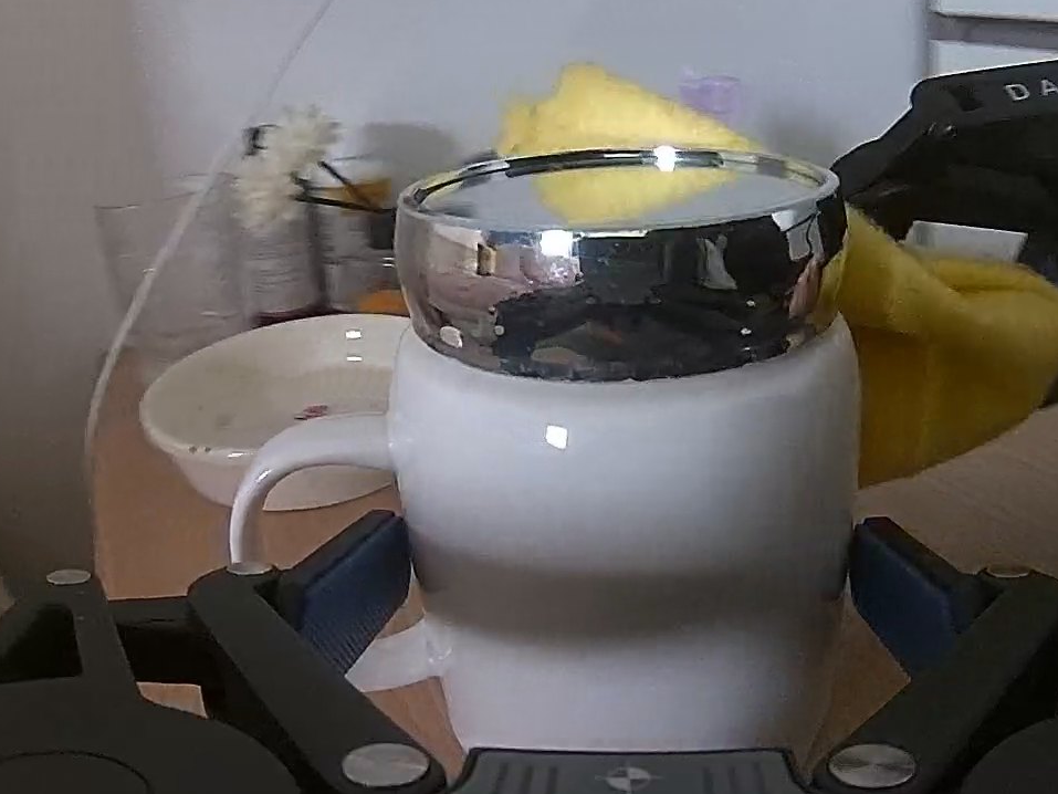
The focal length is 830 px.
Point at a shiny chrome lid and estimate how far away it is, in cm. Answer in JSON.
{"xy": [629, 263], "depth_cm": 9.2}
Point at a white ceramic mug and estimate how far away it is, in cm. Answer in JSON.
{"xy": [629, 557], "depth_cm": 10.0}
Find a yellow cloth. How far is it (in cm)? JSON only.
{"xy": [961, 348], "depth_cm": 15.0}
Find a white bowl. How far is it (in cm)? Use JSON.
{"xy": [218, 404], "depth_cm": 32.5}
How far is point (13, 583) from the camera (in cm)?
40.2
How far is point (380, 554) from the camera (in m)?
0.118
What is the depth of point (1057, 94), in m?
0.158
